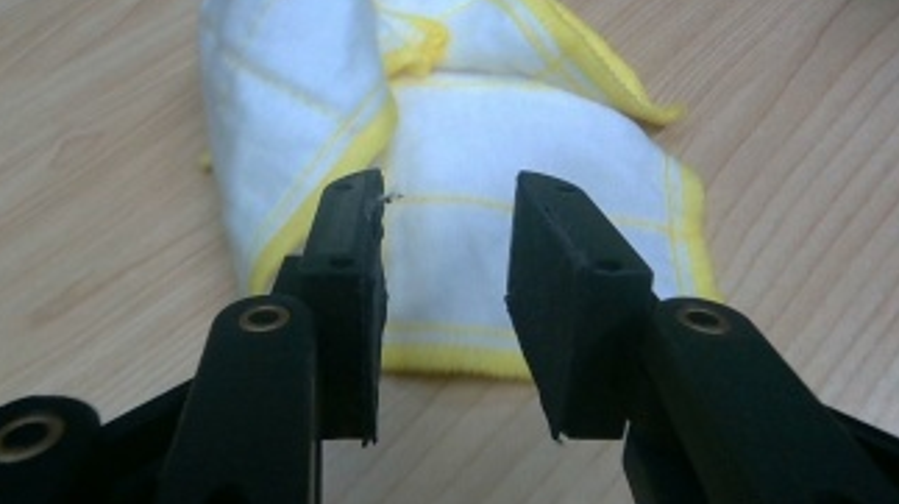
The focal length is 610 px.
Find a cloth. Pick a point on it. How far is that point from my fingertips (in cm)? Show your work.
Where the fingertips would meet: at (444, 243), depth ≈ 11.4 cm
Cloth: at (468, 90), depth ≈ 19.1 cm
Forward = object depth - fingertip depth = 19.1 - 11.4 = 7.7 cm
Right of the fingertips ≈ 1.4 cm
Down from the fingertips ≈ -4.3 cm
Straight-line distance = √(forward² + right² + down²) = √(7.7² + 1.4² + (-4.3)²) = 8.9 cm
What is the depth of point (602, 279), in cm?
7.4
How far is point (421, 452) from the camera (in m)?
0.148
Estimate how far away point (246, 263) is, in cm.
16.5
